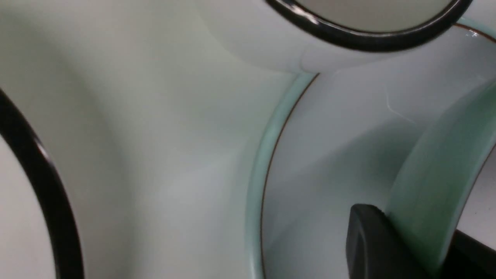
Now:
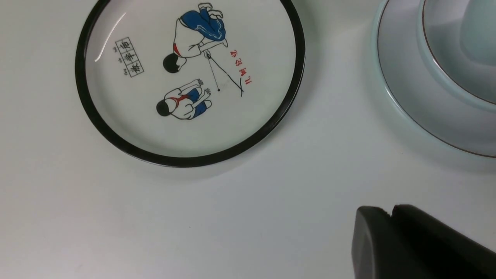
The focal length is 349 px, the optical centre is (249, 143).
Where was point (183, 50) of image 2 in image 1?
out of view
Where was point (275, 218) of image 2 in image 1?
out of view
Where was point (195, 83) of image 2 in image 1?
out of view
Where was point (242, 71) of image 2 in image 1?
out of view
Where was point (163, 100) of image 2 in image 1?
out of view
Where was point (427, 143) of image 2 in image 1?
out of view
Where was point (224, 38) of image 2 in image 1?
out of view
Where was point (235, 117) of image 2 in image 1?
out of view
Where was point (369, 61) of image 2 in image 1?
[248, 239]
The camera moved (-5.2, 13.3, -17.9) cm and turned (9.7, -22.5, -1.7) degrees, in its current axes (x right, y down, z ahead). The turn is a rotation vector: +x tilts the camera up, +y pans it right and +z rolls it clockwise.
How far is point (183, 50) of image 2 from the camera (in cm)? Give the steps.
Same point in image 1: out of view, so can't triangulate
Depth ≈ 30.5 cm
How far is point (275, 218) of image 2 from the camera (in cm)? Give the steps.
Same point in image 1: out of view, so can't triangulate
Depth ≈ 27.8 cm
